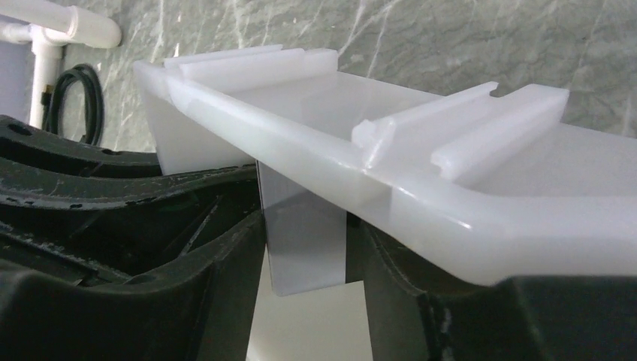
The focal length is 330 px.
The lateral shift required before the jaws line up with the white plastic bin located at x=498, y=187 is 4.5 cm right.
